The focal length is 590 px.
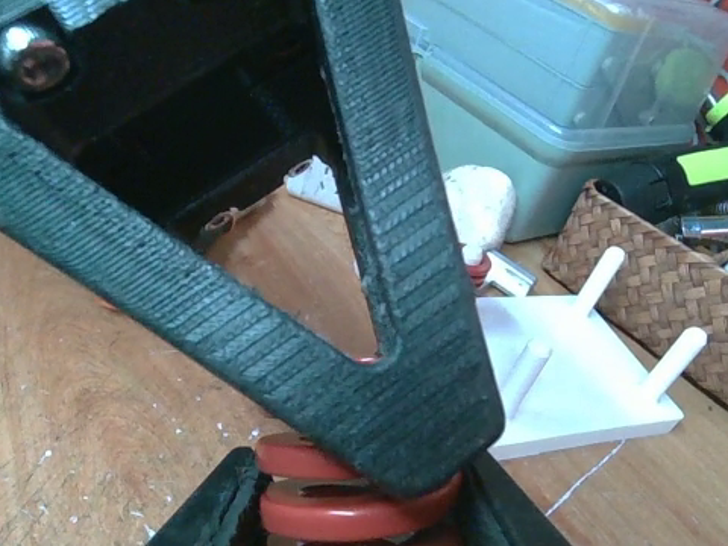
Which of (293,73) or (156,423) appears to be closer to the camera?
(293,73)

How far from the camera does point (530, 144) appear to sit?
0.461 m

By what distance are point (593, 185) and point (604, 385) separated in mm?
162

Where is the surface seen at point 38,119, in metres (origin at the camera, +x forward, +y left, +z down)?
(0.065, 0.037, -0.017)

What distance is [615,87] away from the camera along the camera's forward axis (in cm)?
44.6

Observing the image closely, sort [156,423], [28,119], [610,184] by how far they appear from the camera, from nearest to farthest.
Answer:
1. [28,119]
2. [156,423]
3. [610,184]

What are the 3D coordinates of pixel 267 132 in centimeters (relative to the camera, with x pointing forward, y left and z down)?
(11.0, 1.8, -2.6)

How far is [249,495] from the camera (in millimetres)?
76

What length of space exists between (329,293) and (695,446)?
0.263 meters

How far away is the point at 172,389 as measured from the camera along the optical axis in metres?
0.313

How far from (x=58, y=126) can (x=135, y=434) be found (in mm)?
250

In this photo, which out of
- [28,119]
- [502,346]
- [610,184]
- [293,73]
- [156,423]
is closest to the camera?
[28,119]

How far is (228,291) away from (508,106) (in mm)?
450

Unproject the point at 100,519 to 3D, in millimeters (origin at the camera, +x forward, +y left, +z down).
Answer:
(250, 113, 106)

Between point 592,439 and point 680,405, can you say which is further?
point 680,405

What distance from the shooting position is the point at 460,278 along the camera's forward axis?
6.6 cm

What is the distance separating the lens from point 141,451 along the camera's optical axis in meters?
0.281

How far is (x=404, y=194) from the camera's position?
0.065 m

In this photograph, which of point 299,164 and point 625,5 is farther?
point 625,5

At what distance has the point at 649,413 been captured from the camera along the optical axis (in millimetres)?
378

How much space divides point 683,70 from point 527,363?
0.326 m

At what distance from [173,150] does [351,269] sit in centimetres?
33.3

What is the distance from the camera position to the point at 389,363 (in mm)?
65
